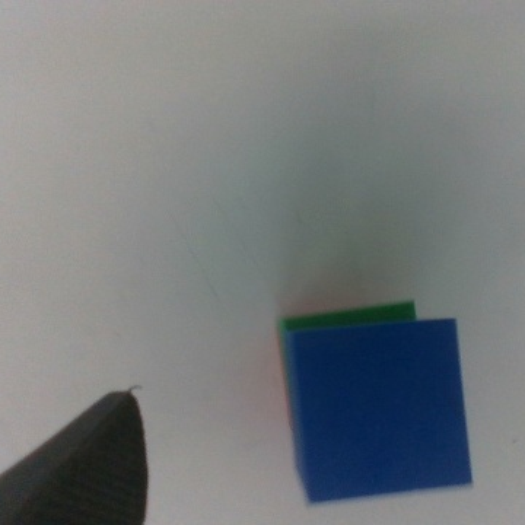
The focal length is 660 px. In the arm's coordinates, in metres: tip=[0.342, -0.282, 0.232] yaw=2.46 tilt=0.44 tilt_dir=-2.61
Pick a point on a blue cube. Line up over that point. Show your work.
Blue cube: at (379, 409)
Going straight down, the gripper lands at: (296, 374)
Offset right in the image ≈ 0.026 m
Offset up in the image ≈ -0.013 m
Image right, in the arm's axes = (cos(yaw), sin(yaw)) = (cos(2.46), sin(2.46)) = (-0.777, 0.630)
Image up, in the arm's axes = (-sin(yaw), cos(yaw)) = (-0.630, -0.777)
Move = offset right * image right + offset up * image up = 0.026 * (-0.777, 0.630) + (-0.013) * (-0.630, -0.777) = (-0.012, 0.026) m
New position = tip + move = (0.342, -0.282) + (-0.012, 0.026) = (0.330, -0.256) m
Distance to move = sqrt((-0.012)^2 + 0.026^2) = 0.029 m
Lined up to begin with (within 0.02 m)? 0.029 >= 0.02, so no
